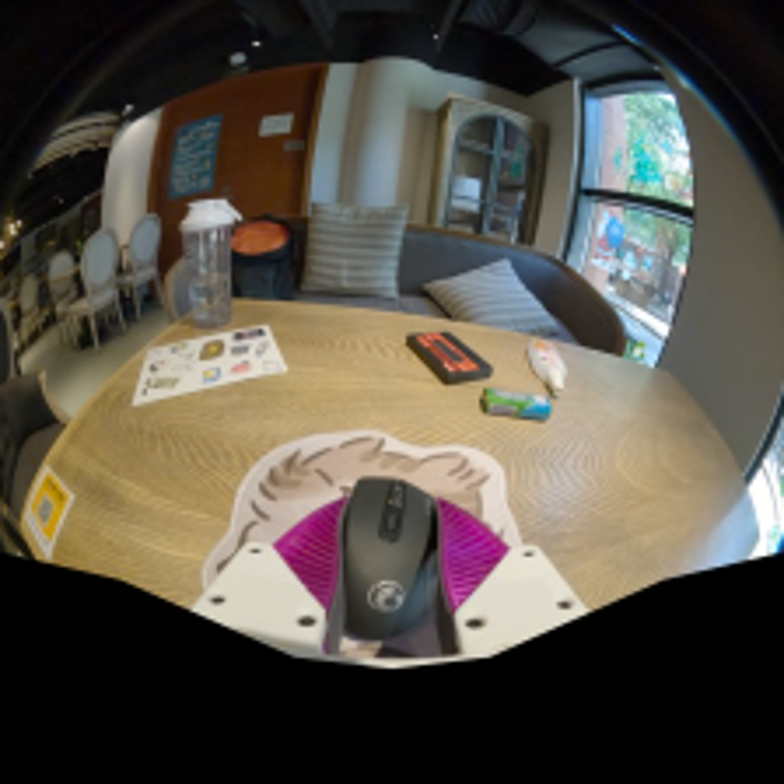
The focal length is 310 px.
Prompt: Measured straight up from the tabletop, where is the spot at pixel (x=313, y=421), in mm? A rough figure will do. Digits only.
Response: 0

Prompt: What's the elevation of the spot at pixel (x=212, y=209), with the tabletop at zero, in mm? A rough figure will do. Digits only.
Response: 208

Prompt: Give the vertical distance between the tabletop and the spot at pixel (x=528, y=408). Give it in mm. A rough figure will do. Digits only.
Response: 15

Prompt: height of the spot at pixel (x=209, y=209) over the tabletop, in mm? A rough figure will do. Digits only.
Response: 208

